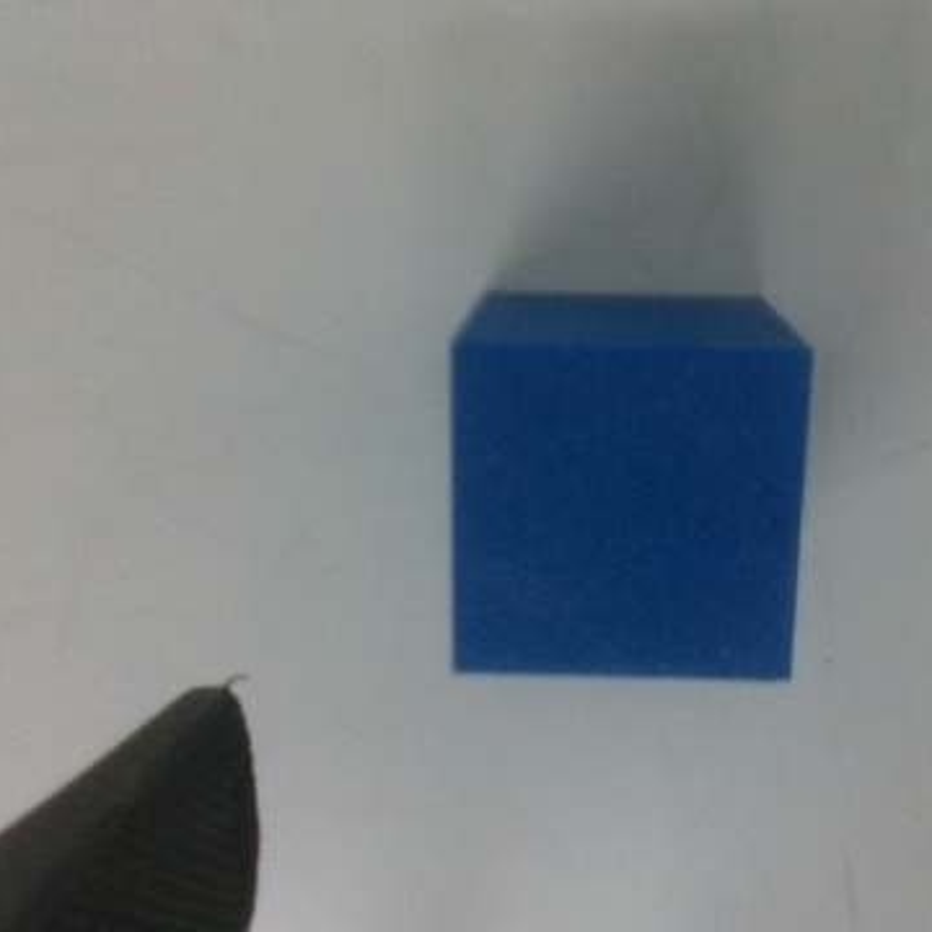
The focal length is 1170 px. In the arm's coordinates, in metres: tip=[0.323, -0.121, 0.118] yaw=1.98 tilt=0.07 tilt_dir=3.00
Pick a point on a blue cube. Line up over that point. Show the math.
Blue cube: at (630, 397)
Where the gripper would land: (584, 593)
Error right in the image: about 0.007 m
Error up in the image: about 0.026 m
Image right, in the arm's axes = (cos(yaw), sin(yaw)) = (cos(1.98), sin(1.98)) = (-0.398, 0.917)
Image up, in the arm's axes = (-sin(yaw), cos(yaw)) = (-0.917, -0.398)
Move = error right * image right + error up * image up = 0.007 * (-0.398, 0.917) + 0.026 * (-0.917, -0.398) = (-0.027, -0.004) m
New position = tip + move = (0.323, -0.121) + (-0.027, -0.004) = (0.296, -0.125) m
Distance to move = sqrt((-0.027)^2 + (-0.004)^2) = 0.027 m
Lined up already (within 0.02 m)? 0.027 >= 0.02, so no
